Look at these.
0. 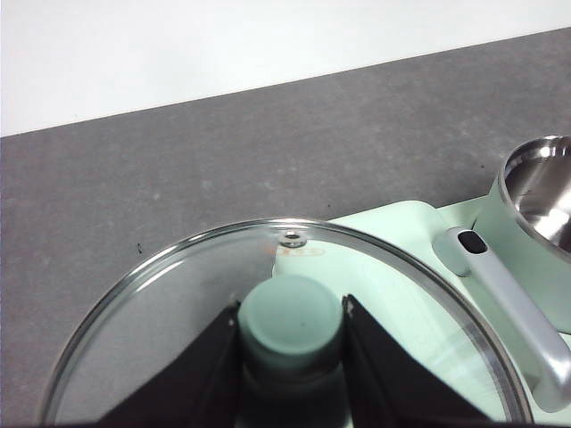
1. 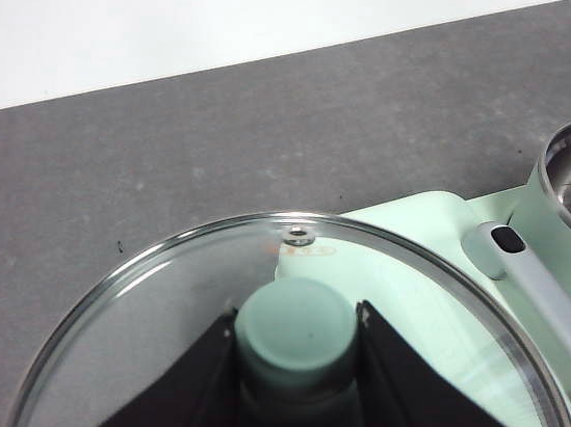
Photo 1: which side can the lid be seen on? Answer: Left
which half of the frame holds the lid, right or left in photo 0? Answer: Left
